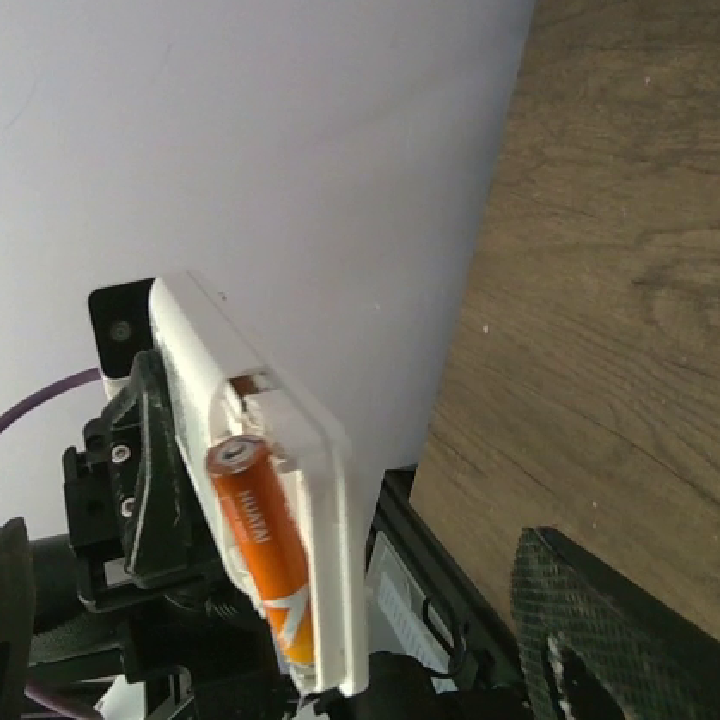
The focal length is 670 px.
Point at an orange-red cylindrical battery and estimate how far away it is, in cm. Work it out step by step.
Position in the image: (239, 463)
Opposite edges: (232, 439), (309, 665)
Apparent size = √((309 - 232)² + (665 - 439)²) = 239 px
Real size ≈ 4.2 cm
Depth = focal length × real size / apparent size = 670 × 4.2 / 239 = 11.8 cm
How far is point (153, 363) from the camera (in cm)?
19.6
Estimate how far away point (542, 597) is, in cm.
8.4
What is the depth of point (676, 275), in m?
0.41
